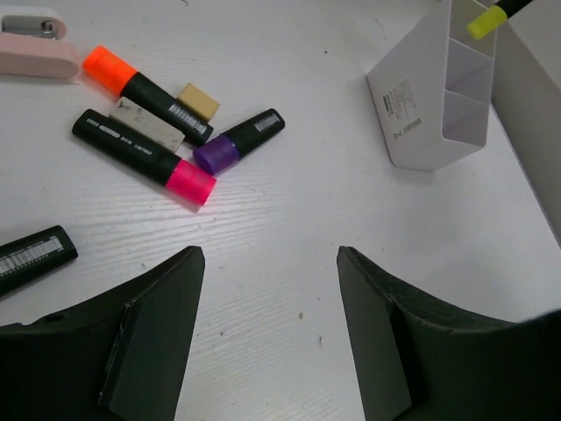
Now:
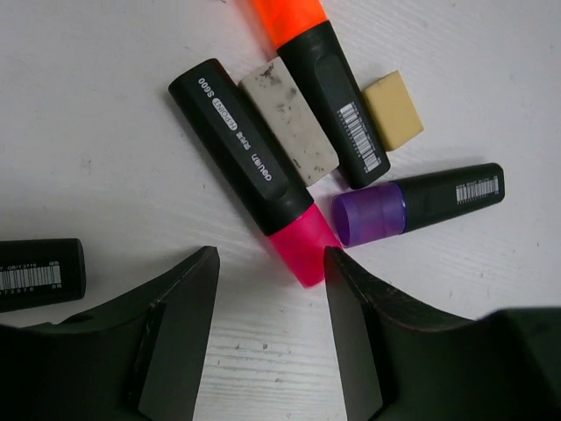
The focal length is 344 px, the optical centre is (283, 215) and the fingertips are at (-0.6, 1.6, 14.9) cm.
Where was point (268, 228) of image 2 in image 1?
[162, 181]
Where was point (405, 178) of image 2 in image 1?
[225, 131]
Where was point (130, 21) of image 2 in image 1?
[34, 108]
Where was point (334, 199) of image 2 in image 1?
[194, 153]
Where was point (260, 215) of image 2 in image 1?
[154, 175]
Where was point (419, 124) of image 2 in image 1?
[215, 102]
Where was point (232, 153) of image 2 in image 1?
[123, 149]
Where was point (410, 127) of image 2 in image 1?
[212, 106]
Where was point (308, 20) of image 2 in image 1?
[128, 75]
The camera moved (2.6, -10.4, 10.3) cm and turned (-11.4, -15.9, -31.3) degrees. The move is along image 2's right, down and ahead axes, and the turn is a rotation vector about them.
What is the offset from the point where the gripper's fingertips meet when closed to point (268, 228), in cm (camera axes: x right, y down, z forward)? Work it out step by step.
In image 1: (162, 181)
Lens distortion: small
Corrected for the turn = (162, 181) rotated by (11.4, 15.9, 31.3) degrees = (308, 82)
Disparity in y = 82 − 228 = -146 px
Pixels from centre = 82 − 215 = -133 px
Depth = (focal length × move down − pixels from centre × move ahead) ÷ disparity = (344 × (-10.4) − (-133) × 10.3) ÷ (-146) = (-3577.6 − (-1369.9)) ÷ (-146) = -2207.7 ÷ (-146) = 15.1 cm
Right of the camera = (x − centre x) × depth ÷ focal length = (268 − 283) × 15.1 ÷ 344 = -0.7 cm
Down from the camera = (y − centre y) × depth ÷ focal length = (228 − 215) × 15.1 ÷ 344 = 0.6 cm
From the fingertips = (right, down, depth) − fingertips = (-0.7, 0.6, 15.1) − (-0.6, 1.6, 14.9) = (-0.1, -1.0, 0.2) cm
Is that point where the fingertips would close? maybe
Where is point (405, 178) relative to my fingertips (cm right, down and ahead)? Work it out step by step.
In image 1: (225, 131)
Lens distortion: small
Corrected for the turn = (225, 131) rotated by (11.4, 15.9, 31.3) degrees = (392, 62)
Disparity in y = 62 − 178 = -116 px
Pixels from centre = 62 − 215 = -153 px
Depth = (focal length × move down − pixels from centre × move ahead) ÷ disparity = (344 × (-10.4) − (-153) × 10.3) ÷ (-116) = (-3577.6 − (-1575.9)) ÷ (-116) = -2001.7 ÷ (-116) = 17.3 cm
Right of the camera = (x − centre x) × depth ÷ focal length = (405 − 283) × 17.3 ÷ 344 = 6.1 cm
Down from the camera = (y − centre y) × depth ÷ focal length = (178 − 215) × 17.3 ÷ 344 = -1.9 cm
From the fingertips = (right, down, depth) − fingertips = (6.1, -1.9, 17.3) − (-0.6, 1.6, 14.9) = (6.7, -3.5, 2.4) cm
Is that point where the fingertips would close? no
